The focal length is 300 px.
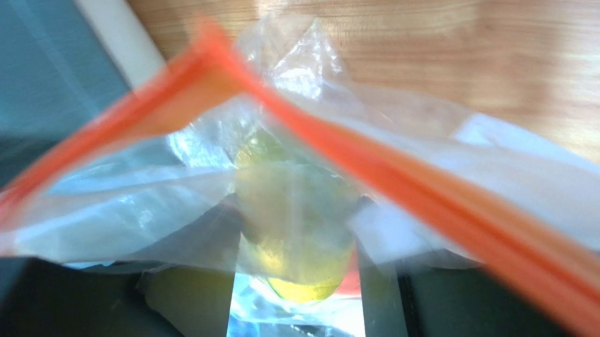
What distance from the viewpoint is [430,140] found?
6.29 inches

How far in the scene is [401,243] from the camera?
0.287 ft

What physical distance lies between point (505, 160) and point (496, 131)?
0.58 inches

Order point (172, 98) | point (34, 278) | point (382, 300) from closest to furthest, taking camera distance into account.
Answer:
point (34, 278) → point (382, 300) → point (172, 98)

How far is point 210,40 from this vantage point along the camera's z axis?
7.85 inches

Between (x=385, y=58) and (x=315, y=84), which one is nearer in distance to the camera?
(x=385, y=58)

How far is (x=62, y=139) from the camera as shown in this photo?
0.526ft

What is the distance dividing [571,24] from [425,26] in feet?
0.168

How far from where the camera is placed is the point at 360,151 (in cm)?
15.4

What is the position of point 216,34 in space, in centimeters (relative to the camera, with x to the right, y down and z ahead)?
(-5.1, -8.7, 19.5)

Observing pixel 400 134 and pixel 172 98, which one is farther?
pixel 172 98

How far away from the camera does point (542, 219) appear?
141 millimetres

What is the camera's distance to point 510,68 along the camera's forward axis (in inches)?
5.05

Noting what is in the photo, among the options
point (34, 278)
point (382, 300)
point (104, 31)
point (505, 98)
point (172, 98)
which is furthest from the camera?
point (172, 98)

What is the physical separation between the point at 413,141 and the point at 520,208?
5.8 cm

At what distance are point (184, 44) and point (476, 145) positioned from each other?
19.6 centimetres

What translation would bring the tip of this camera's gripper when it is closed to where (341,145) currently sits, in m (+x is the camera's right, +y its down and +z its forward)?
(0.024, -0.029, 0.008)

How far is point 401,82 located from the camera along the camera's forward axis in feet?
0.505

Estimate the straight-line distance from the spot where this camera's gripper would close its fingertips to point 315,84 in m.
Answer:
0.070

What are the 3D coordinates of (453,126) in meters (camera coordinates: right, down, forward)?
(0.079, -0.021, 0.152)

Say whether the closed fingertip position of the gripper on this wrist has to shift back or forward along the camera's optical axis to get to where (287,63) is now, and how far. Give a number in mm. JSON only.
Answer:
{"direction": "forward", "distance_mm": 26}

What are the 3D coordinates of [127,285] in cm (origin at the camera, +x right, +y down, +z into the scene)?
(-2.9, 2.0, 5.1)

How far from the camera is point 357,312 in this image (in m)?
0.281

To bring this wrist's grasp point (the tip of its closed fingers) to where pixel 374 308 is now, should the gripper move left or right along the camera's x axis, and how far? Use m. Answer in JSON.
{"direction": "right", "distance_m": 0.027}

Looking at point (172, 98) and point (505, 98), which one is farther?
point (172, 98)

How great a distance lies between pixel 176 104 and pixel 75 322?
0.594ft

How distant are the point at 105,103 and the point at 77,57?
0.025 meters
